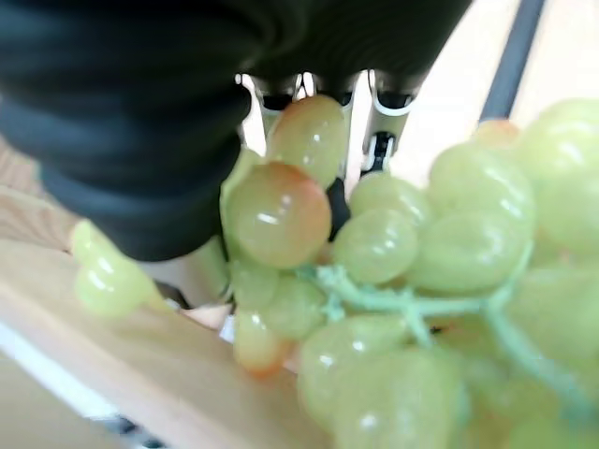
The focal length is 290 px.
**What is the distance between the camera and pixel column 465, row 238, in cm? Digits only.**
8.9

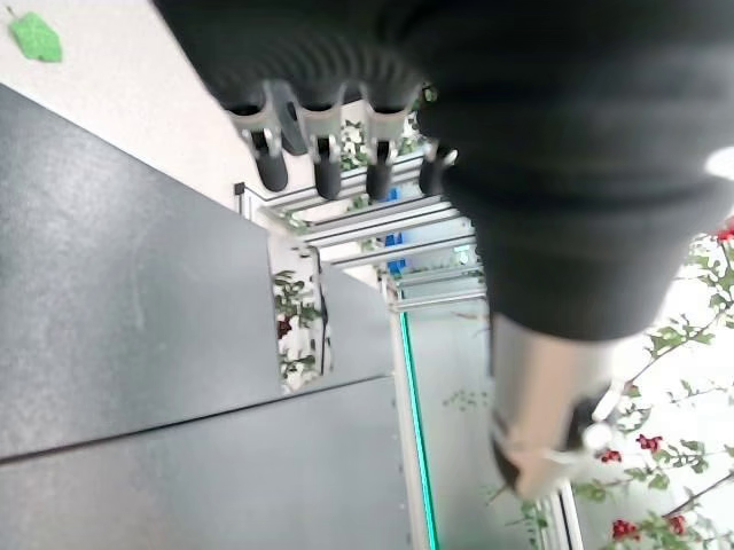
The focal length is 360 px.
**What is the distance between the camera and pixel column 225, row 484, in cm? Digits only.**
20.8

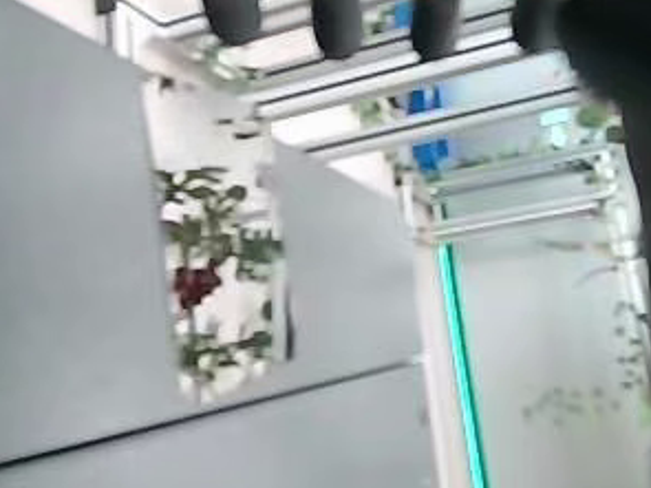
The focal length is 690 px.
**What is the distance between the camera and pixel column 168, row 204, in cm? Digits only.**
28.3

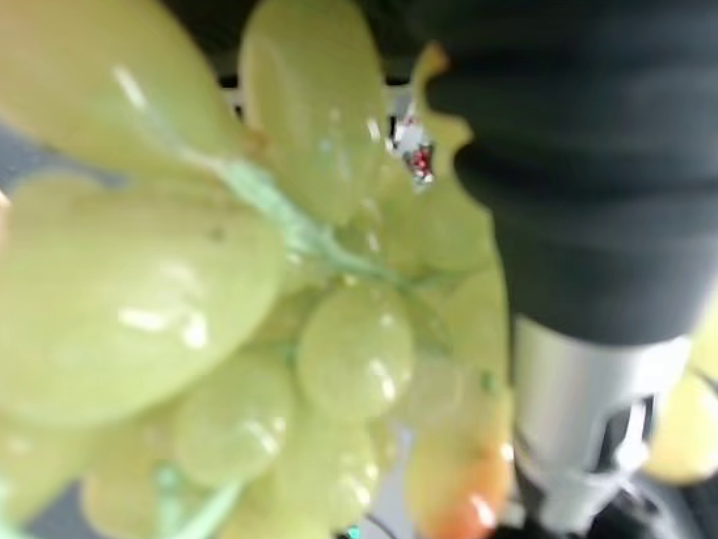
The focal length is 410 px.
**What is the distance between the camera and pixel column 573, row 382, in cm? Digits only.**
8.6

